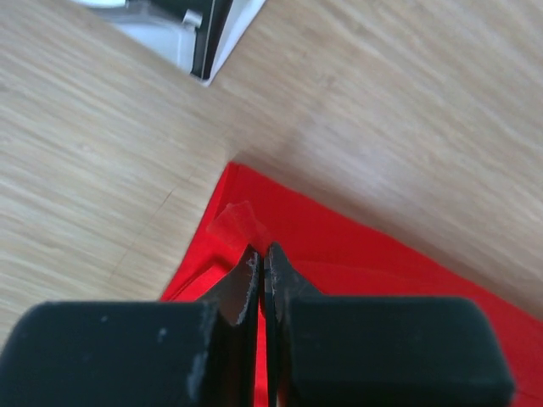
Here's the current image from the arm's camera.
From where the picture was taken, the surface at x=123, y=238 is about 10.1 inches away.
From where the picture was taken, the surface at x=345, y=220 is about 10.0 inches away.
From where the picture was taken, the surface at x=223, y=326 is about 1.6 inches away.
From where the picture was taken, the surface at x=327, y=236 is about 10.1 inches away.
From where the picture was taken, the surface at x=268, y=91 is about 8.4 inches away.
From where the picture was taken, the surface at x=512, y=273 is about 11.1 inches away.
